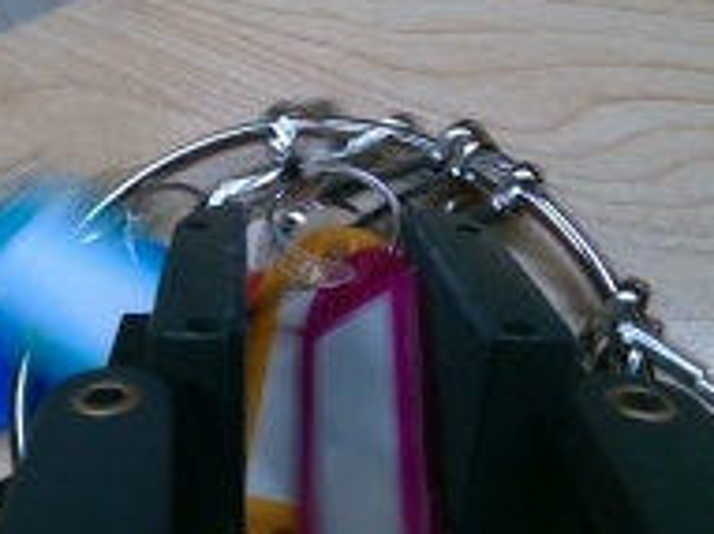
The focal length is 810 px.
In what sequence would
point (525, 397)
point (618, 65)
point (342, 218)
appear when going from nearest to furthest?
point (525, 397)
point (342, 218)
point (618, 65)

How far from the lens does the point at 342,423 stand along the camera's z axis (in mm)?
84

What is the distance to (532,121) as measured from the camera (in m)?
0.14

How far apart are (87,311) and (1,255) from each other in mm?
24

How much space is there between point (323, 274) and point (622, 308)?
0.156ft

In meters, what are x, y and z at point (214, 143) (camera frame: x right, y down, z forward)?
(-0.025, -0.022, 0.139)

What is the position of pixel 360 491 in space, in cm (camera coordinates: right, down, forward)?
(0.0, 2.2, 8.0)

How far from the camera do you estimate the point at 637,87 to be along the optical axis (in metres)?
0.14

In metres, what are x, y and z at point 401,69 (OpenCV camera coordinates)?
(0.007, -0.035, 0.145)

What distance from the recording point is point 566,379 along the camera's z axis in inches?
3.03

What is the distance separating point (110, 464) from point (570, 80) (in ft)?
0.35

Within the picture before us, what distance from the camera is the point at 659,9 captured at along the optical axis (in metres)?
0.15

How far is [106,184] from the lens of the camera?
137mm

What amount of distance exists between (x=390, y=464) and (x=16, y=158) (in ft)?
0.32

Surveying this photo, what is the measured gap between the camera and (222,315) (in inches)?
3.05

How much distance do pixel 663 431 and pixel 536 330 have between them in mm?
13

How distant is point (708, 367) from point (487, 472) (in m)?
0.05

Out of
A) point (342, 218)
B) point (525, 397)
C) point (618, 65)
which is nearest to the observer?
point (525, 397)

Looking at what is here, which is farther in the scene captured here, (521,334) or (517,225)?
(517,225)

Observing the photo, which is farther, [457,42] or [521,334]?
[457,42]

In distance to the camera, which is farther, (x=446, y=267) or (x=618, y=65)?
(x=618, y=65)

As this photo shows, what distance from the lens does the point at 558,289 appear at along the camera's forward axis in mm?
124

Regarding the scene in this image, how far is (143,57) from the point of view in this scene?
15.0 centimetres
